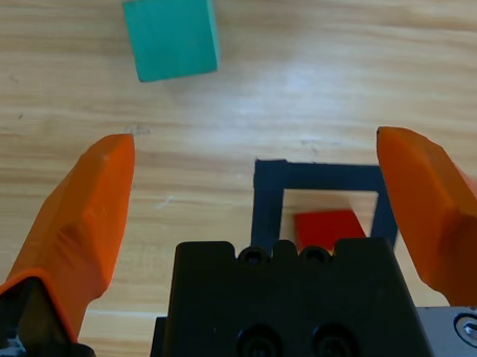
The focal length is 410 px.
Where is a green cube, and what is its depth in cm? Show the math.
Pixel: (173, 31)
Endpoints: (130, 42), (216, 27)
Size in pixels = sqrt((216 - 130)**2 + (42 - 27)**2) = 87 px
Actual size ~ 4.2 cm
Distance = focal length * actual size / size in pixels = 410 * 4.2 / 87 = 19.8 cm
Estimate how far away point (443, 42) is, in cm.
23.9
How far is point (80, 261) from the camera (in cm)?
9.7
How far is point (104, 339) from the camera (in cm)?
31.5
